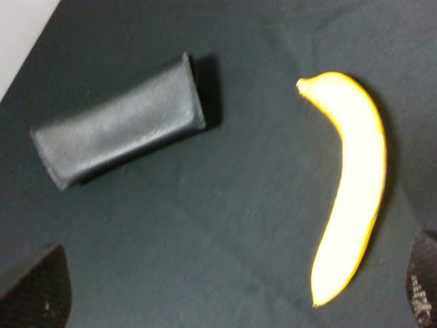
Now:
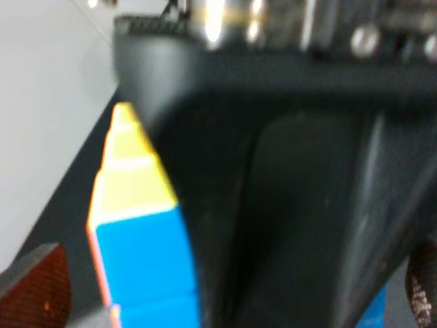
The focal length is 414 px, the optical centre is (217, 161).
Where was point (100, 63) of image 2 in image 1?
out of view
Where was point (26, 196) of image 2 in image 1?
out of view
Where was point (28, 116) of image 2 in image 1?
out of view
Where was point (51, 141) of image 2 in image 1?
out of view
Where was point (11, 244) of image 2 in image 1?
[26, 36]
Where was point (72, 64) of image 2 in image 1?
out of view
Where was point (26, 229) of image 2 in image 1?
[42, 22]
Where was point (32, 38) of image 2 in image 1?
out of view
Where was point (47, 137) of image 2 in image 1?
out of view
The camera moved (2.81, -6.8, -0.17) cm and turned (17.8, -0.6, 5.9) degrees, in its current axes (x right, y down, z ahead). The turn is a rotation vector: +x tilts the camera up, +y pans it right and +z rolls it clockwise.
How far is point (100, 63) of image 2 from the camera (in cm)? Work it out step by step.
Match in image 1: out of view, so can't triangulate
Depth ≈ 56.1 cm
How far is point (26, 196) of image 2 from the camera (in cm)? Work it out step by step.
Match in image 1: out of view, so can't triangulate
Depth ≈ 52.2 cm
